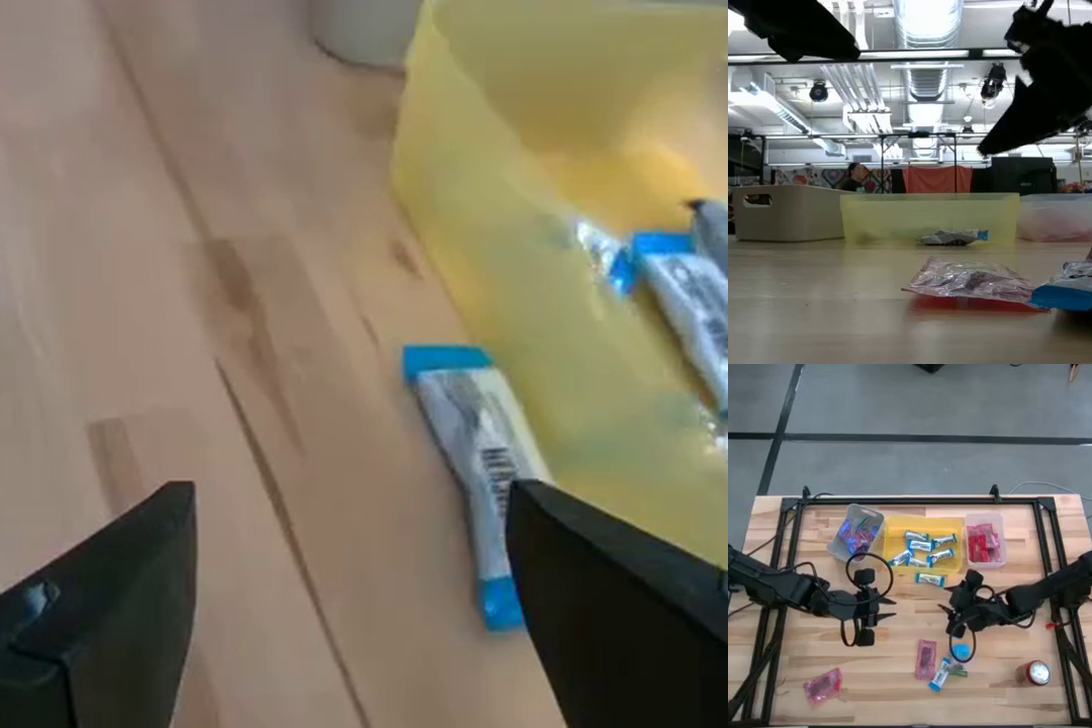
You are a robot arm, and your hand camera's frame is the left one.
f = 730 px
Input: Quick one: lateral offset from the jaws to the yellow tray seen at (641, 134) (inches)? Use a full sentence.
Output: The side offset from the fingertips to the yellow tray seen at (641, 134) works out to 5.9 inches to the right.
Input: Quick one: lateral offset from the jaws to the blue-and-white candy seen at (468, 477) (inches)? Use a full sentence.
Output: The side offset from the fingertips to the blue-and-white candy seen at (468, 477) works out to 1.5 inches to the right.
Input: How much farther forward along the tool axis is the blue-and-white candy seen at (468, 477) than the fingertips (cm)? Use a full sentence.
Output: The gripper's remaining advance to be level with the blue-and-white candy seen at (468, 477) is 9.2 centimeters.
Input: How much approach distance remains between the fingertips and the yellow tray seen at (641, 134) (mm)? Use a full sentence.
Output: Depth-wise, along the approach, the yellow tray seen at (641, 134) lies in front of the fingers by 269 millimeters.
